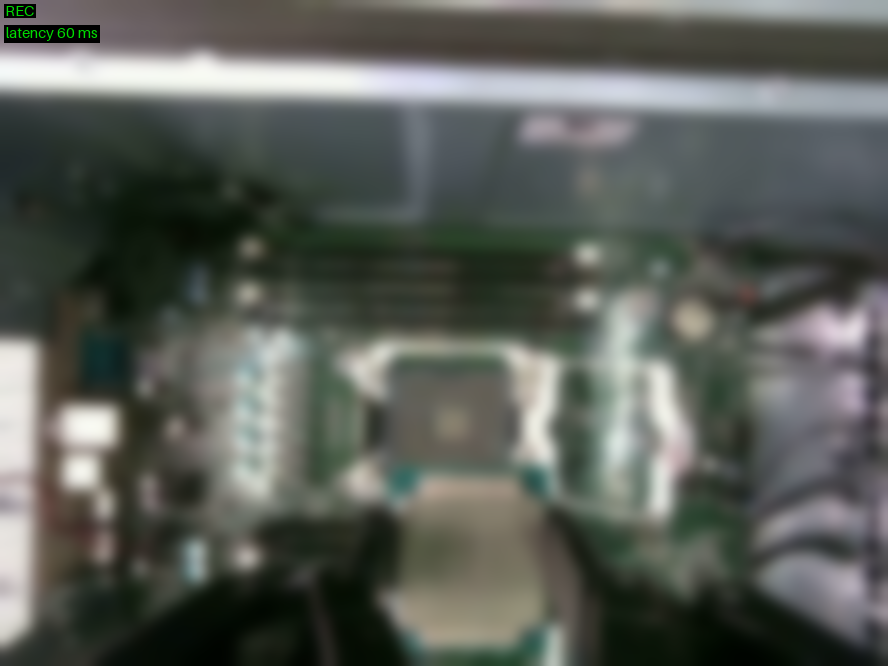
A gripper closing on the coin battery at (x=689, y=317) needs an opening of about 1.0 inches.
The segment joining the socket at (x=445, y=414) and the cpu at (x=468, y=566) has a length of 4.2 inches.
